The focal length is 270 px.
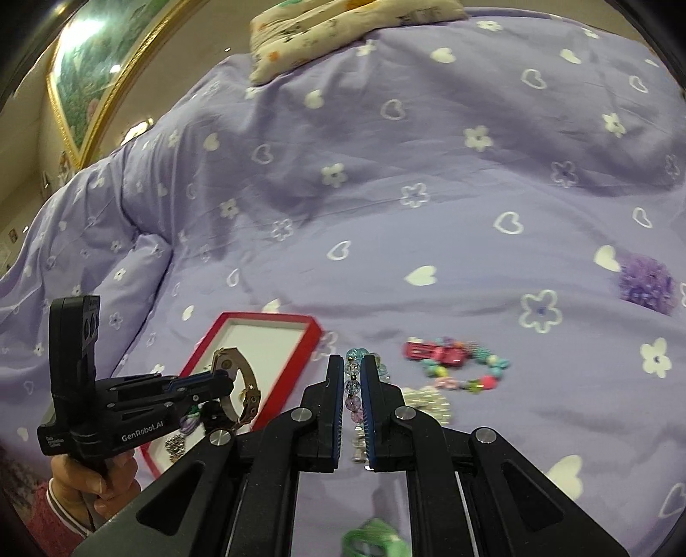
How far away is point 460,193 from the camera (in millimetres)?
348

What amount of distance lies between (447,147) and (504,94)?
13.4 cm

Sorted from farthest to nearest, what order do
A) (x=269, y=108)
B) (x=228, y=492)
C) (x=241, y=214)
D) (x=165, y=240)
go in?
(x=165, y=240) → (x=241, y=214) → (x=269, y=108) → (x=228, y=492)

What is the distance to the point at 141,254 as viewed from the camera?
2.060 ft

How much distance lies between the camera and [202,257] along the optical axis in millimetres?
582

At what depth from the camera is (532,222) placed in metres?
0.273

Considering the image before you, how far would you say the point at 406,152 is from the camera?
383 millimetres

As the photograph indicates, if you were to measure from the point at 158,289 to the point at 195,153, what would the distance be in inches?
16.76

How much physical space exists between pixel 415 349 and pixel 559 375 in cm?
13.8

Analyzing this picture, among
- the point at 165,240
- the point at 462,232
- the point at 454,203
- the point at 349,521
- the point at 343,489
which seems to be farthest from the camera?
the point at 165,240

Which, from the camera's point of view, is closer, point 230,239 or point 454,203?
point 454,203

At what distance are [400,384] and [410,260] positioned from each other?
0.160 m

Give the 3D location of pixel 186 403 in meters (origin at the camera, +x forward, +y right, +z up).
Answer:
(0.156, -0.118, -0.091)

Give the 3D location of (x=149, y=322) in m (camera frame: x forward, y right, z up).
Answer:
(0.574, -0.529, -0.112)

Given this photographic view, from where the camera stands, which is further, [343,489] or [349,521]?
[343,489]

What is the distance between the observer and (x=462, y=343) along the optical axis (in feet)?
0.704

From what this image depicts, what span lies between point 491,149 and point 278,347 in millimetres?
422

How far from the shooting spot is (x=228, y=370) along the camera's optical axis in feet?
0.678

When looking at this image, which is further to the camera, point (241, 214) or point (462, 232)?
point (241, 214)

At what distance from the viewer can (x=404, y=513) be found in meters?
0.132

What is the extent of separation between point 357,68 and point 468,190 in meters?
0.288

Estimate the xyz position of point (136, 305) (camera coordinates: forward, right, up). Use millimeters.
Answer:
(572, -580, -65)

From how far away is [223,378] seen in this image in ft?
0.656
